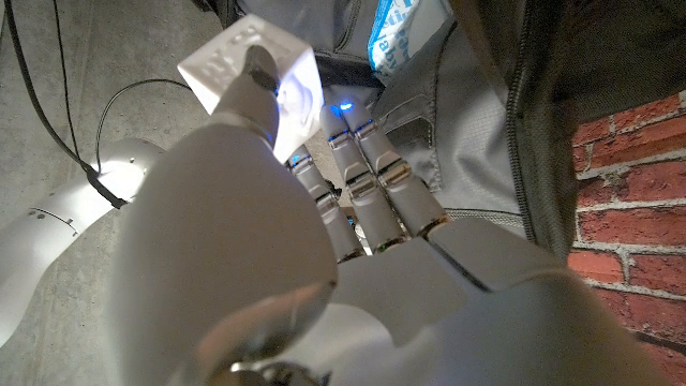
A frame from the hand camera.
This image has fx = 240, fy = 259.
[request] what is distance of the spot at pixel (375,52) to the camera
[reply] 0.329 meters
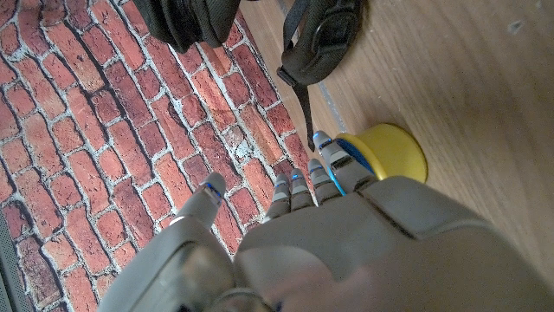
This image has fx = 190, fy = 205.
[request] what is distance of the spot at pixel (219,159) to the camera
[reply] 0.554 meters
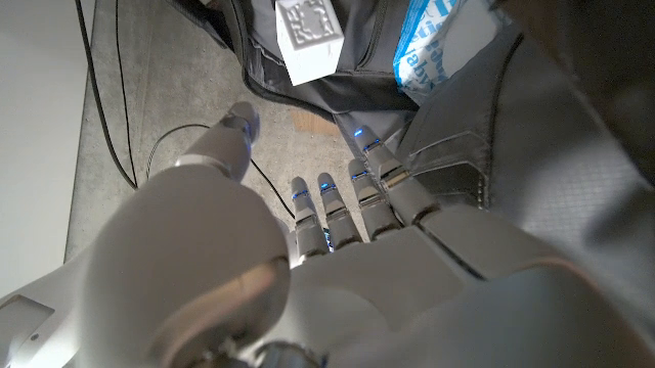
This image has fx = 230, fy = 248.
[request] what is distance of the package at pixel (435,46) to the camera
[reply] 0.242 meters
